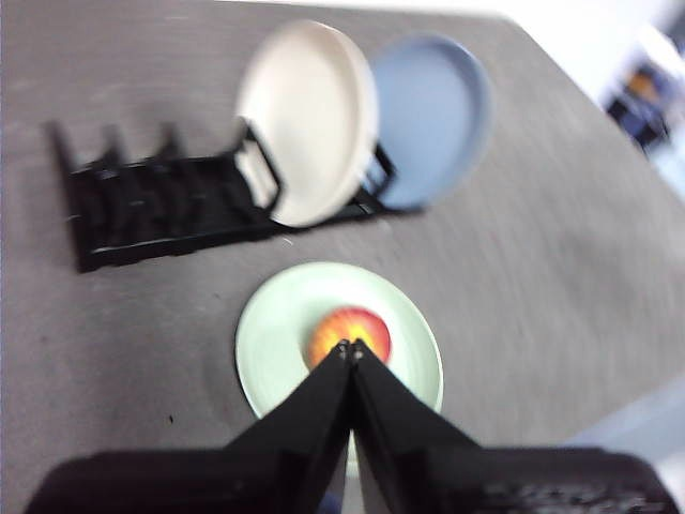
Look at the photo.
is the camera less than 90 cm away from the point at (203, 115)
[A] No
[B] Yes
B

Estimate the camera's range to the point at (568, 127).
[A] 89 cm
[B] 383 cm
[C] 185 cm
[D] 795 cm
A

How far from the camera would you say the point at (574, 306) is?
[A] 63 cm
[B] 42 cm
A

